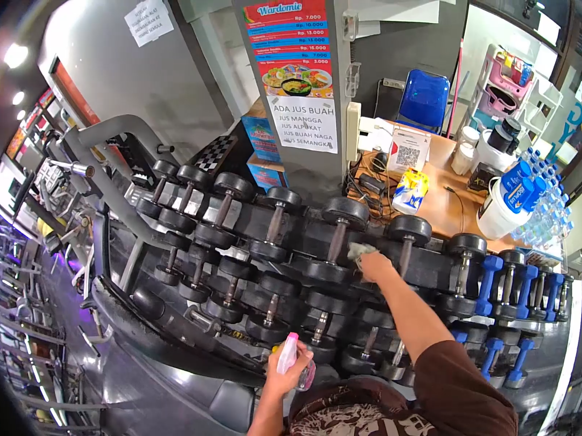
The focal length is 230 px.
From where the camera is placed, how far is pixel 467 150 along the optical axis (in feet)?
2.51

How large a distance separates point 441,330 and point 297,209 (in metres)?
0.57

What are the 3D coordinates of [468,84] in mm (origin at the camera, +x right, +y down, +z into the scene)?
(2878, -2266, 2344)

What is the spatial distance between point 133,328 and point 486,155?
1.23 m

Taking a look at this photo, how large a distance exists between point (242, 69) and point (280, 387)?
1.18m

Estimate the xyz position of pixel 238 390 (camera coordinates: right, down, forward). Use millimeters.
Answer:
(-314, 944, 941)

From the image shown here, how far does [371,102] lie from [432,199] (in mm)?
1598

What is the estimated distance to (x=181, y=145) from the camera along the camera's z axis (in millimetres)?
1480

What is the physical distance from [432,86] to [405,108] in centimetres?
31.7

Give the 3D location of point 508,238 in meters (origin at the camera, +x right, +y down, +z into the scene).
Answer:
(0.934, 0.088, 0.624)

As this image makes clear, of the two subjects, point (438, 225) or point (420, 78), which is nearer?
point (438, 225)

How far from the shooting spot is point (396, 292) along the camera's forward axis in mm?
436

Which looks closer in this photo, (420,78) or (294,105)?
(294,105)

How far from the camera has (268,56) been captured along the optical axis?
19.13 inches

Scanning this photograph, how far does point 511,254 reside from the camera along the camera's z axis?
1.517 ft

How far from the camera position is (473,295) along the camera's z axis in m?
0.53

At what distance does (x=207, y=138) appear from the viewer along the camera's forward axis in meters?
1.27

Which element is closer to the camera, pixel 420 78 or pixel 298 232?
pixel 298 232

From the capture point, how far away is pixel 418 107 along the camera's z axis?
1.44m

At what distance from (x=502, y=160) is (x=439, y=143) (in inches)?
15.02

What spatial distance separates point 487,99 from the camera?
43.45 inches
